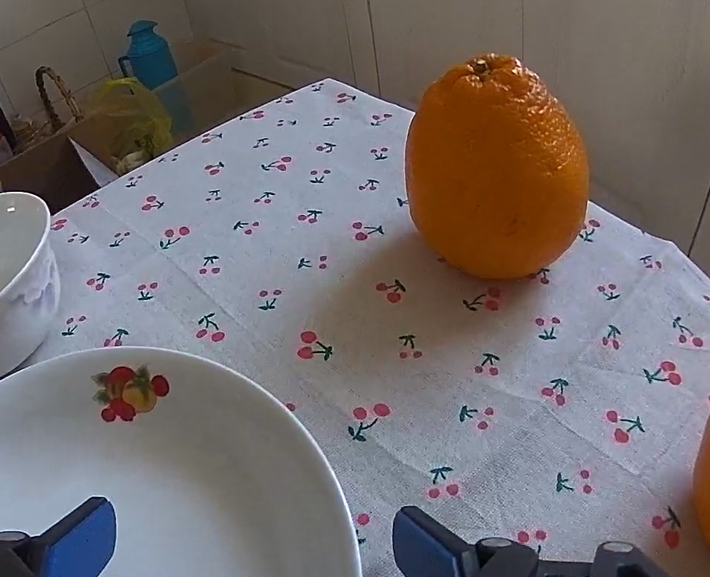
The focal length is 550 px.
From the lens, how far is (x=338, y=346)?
227mm

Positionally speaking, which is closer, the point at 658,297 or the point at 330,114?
the point at 658,297

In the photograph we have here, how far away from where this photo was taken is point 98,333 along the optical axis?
0.790ft

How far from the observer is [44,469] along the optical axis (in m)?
0.180

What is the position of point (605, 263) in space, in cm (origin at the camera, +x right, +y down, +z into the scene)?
(12.2, -1.6, 25.2)

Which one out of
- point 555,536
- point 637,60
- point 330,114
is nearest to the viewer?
point 555,536

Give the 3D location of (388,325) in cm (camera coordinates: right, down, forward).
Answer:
(1.4, 1.5, 23.3)

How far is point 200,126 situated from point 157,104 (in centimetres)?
42.5

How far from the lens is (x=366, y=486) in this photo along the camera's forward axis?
18.2 centimetres

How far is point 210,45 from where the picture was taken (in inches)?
64.53

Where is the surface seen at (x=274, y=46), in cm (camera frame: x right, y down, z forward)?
(-19.6, -68.3, 144.8)

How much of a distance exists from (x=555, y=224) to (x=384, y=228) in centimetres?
9.3

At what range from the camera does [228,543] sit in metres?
0.164

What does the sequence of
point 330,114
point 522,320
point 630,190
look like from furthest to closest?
point 630,190
point 330,114
point 522,320

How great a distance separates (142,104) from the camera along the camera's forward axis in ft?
3.863

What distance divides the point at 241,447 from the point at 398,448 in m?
0.056

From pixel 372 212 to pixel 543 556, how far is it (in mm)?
187

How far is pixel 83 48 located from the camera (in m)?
1.478

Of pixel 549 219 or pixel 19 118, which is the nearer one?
pixel 549 219

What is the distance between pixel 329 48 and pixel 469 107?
3.961ft

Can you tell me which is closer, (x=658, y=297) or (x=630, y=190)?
(x=658, y=297)

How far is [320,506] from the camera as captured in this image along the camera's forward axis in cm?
14.3

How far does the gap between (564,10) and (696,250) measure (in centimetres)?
43.2
